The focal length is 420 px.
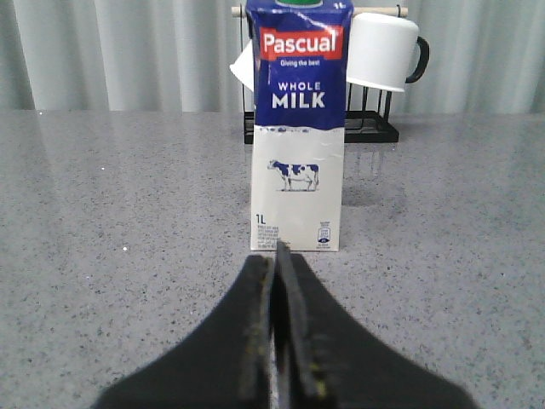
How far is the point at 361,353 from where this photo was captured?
69 mm

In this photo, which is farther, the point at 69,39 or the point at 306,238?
the point at 69,39

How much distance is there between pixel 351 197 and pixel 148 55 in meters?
0.49

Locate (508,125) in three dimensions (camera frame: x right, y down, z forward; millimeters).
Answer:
(390, -99, 698)

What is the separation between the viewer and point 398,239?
369 millimetres

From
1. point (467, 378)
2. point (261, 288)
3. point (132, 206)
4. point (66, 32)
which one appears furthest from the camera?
point (66, 32)

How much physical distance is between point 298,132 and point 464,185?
269mm

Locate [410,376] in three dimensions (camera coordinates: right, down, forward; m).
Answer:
(0.020, 0.028, 0.063)

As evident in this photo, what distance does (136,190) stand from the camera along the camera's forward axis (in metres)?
0.46

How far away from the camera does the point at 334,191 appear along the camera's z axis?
1.064ft

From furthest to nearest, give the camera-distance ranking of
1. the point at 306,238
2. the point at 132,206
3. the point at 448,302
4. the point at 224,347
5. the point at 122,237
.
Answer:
the point at 132,206, the point at 122,237, the point at 306,238, the point at 448,302, the point at 224,347

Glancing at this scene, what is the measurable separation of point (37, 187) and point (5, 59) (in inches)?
16.17

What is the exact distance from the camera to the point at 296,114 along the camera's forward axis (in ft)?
0.96

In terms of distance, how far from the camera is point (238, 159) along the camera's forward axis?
54.5 cm

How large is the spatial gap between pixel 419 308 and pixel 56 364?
23.1 centimetres

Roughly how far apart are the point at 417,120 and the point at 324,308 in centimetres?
69.4

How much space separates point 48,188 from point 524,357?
1.501 ft

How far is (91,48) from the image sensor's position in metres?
0.74

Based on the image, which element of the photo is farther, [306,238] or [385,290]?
[306,238]

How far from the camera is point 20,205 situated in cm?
42.3

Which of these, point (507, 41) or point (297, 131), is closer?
point (297, 131)

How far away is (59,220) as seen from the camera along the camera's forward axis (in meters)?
0.40

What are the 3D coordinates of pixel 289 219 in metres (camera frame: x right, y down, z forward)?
(0.013, 0.027, 0.334)
